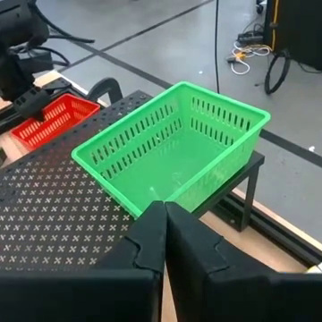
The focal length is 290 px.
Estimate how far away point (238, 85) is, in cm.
215.0
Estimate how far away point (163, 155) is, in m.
0.33
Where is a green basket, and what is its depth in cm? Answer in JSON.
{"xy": [172, 153], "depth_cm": 32.4}
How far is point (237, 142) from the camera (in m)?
0.25
